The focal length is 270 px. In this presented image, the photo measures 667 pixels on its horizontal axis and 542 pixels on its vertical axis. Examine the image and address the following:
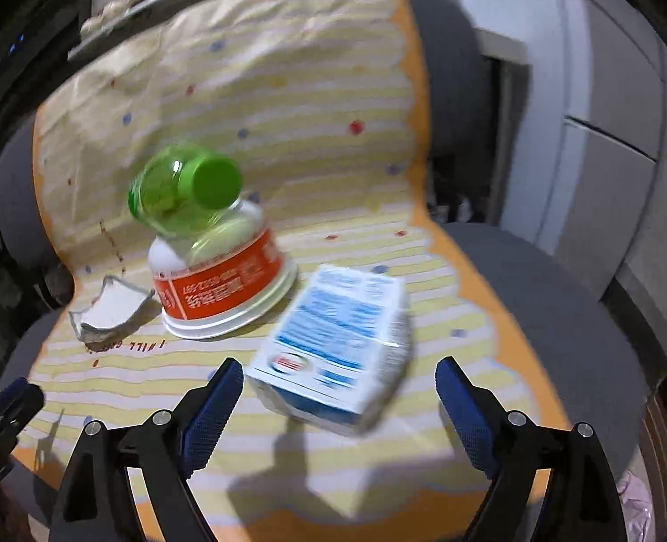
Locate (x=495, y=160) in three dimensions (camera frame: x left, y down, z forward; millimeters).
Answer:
(-321, -228, 446)

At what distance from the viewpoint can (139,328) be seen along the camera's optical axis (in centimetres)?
21.6

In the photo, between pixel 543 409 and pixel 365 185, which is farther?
pixel 365 185

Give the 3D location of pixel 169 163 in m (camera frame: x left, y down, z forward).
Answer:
(0.095, -0.064, 0.129)

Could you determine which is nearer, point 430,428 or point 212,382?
point 212,382

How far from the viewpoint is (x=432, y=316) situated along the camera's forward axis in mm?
202

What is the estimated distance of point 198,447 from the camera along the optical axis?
6.4 centimetres

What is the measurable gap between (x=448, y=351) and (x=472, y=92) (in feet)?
0.991

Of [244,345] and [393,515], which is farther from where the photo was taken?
[244,345]

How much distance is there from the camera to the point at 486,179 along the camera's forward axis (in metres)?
0.495

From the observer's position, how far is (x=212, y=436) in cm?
7.5

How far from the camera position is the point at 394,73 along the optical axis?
0.242m

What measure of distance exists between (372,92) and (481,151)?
365mm

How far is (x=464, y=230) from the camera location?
294 millimetres

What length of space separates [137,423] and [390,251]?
28.1 cm

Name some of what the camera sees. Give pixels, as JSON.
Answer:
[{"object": "blue-and-white milk carton", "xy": [335, 341]}, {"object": "pink bag", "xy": [636, 505]}]

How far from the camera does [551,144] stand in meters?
0.341

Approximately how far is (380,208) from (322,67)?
188mm
